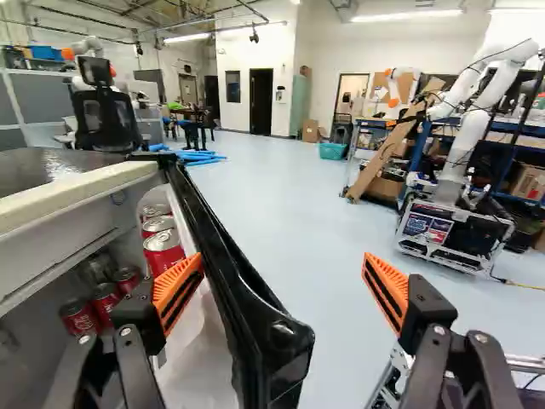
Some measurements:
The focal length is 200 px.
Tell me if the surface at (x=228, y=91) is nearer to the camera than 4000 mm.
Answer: nope
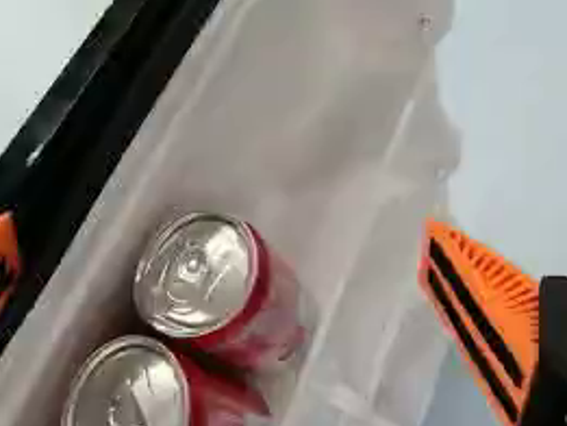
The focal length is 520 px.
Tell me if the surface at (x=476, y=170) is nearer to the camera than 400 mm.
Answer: nope
